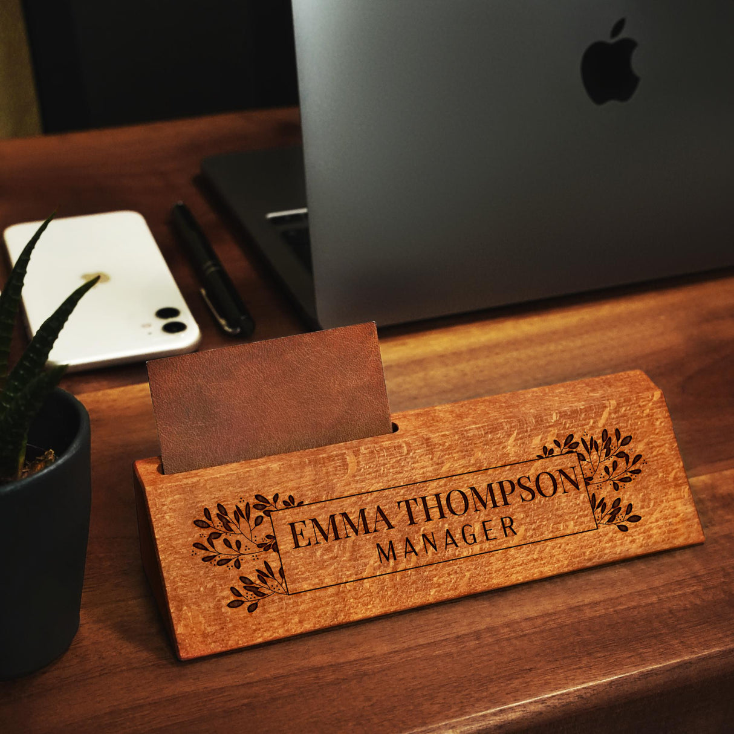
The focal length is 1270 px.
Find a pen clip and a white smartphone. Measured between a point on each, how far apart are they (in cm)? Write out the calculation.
Pen clip: at (218, 316), depth ≈ 63.6 cm
White smartphone: at (116, 298), depth ≈ 64.2 cm
Gap across the image ≈ 5.3 cm
Depth gap = 64.2 - 63.6 = 0.6 cm
Straight-line distance = √(gap across the image² + depth gap²) = √(5.3² + 0.6²) = 5.3 cm
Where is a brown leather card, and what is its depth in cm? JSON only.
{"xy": [268, 397], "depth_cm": 48.6}
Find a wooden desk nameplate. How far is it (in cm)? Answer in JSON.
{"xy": [412, 512], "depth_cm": 48.7}
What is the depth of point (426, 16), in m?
0.542
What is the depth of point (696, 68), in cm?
59.5
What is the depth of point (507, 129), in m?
0.578
